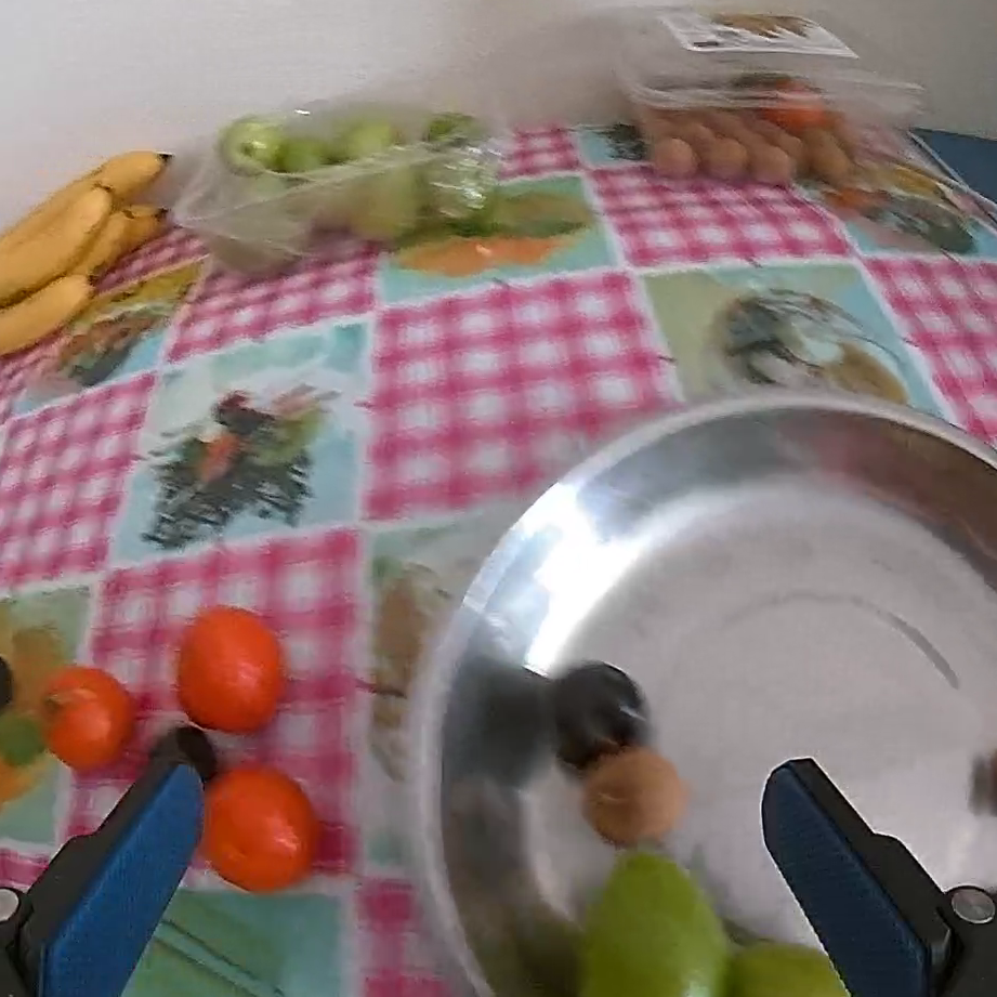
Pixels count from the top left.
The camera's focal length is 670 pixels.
Q: In the picture, does the path from the small dark round plum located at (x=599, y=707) to the green mango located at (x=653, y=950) go down or up?
A: down
Q: Versus the wide shiny metal bowl located at (x=834, y=579), is the small dark round plum further right or further left in the image?
A: left
Q: Which way must the green mango move to reach the wide shiny metal bowl located at (x=834, y=579), left or right?
A: right
Q: Would a finger opening of 3.6 centimetres be wide enough for the small dark round plum? Yes or no?
A: Yes.
Q: Tell me whether the wide shiny metal bowl located at (x=834, y=579) needs to go down or up in the image to reach the green mango.
A: down
Q: Relative to the green mango, is the wide shiny metal bowl located at (x=834, y=579) closer to or farther from the camera?
A: farther
